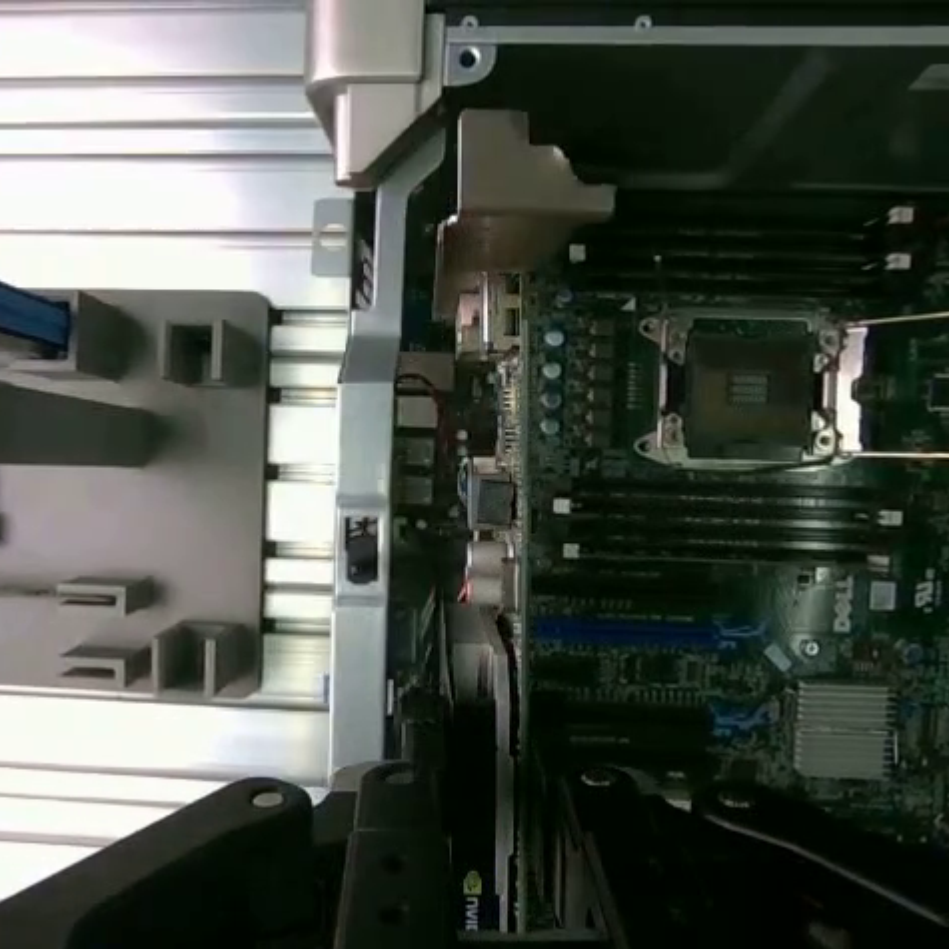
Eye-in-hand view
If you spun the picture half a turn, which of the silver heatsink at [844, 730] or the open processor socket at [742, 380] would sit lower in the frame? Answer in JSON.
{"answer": "the open processor socket"}
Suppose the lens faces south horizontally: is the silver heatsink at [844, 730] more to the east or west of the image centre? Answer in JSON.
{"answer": "west"}
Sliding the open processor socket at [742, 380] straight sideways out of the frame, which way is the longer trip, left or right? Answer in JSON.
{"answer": "left"}
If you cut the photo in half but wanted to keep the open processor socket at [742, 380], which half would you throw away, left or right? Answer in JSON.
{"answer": "left"}
